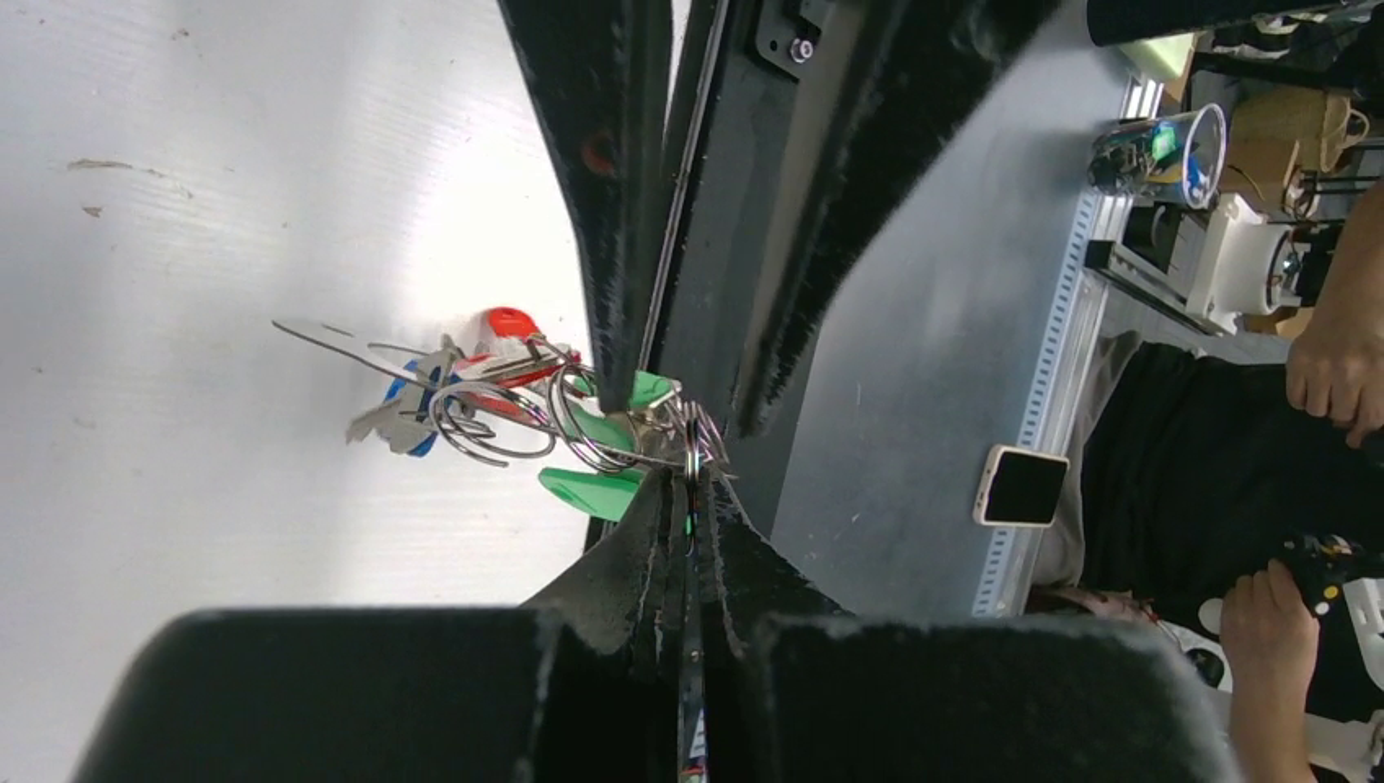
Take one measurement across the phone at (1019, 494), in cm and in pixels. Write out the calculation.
Physical span ~ 7.9 cm
Edges: (1013, 526), (1029, 451)
Apparent span = sqrt((1029 - 1013)**2 + (526 - 451)**2) = 77 px
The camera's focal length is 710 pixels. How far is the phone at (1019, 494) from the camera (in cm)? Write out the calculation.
Distance = focal length * physical span / apparent span = 710 * 7.9 / 77 = 72.8 cm
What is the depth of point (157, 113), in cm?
25.6
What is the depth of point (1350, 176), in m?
2.983
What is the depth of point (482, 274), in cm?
34.3
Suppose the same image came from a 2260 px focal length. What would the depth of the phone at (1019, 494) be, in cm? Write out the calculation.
Distance = focal length * physical span / apparent span = 2260 * 7.9 / 77 = 231.9 cm
